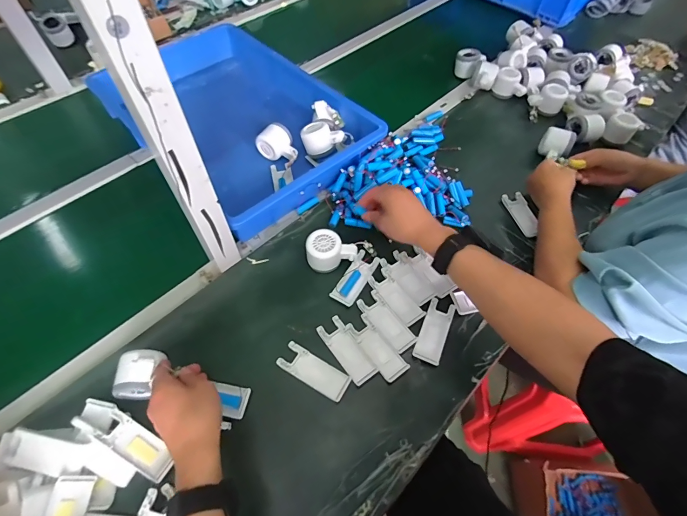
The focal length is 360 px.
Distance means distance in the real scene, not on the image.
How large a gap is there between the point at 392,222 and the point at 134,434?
451 mm

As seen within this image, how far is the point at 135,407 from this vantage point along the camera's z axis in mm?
477

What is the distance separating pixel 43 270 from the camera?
1.265 metres

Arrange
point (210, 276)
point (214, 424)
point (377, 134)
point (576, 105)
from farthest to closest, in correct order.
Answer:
1. point (576, 105)
2. point (377, 134)
3. point (210, 276)
4. point (214, 424)

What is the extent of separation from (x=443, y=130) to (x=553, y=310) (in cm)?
54.5

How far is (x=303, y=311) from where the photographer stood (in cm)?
57.4

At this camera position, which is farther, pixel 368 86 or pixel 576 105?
pixel 368 86

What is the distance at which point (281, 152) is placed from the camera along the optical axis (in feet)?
2.415

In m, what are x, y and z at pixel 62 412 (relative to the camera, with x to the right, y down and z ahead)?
(-0.359, 0.197, 0.457)

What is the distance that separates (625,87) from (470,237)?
0.720 metres

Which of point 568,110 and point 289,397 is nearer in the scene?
point 289,397

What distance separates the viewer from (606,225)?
2.062ft

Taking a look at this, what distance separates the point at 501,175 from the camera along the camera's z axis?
0.772 meters

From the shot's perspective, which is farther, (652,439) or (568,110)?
(568,110)

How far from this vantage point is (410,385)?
0.515m

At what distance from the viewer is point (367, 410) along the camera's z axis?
494 mm

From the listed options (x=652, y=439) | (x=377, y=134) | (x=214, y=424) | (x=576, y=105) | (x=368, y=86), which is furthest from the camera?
(x=368, y=86)

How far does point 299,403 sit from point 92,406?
0.890 ft

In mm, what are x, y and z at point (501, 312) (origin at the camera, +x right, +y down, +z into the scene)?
(192, 66, 437)

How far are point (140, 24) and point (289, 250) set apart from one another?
389 mm

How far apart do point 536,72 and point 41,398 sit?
121.2 centimetres

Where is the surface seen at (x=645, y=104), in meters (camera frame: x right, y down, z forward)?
(0.780, -0.396, 0.924)

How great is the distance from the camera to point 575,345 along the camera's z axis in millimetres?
372
